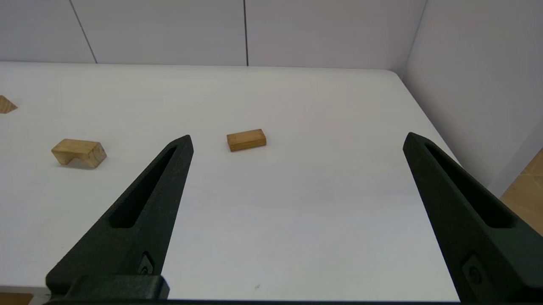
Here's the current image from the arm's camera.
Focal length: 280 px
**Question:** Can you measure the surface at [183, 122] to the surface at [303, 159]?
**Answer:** 23.2cm

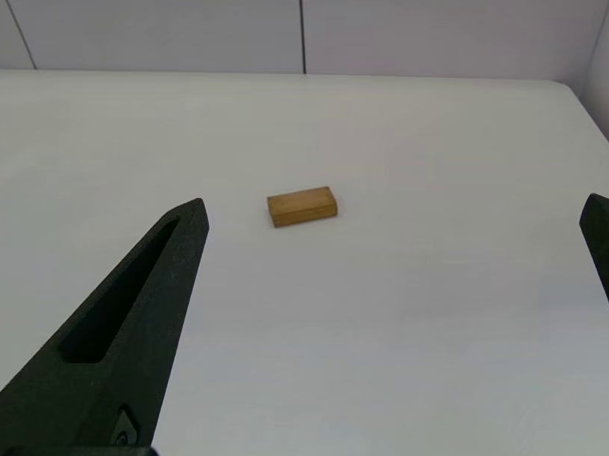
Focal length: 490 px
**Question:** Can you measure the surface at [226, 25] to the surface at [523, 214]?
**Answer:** 44.9cm

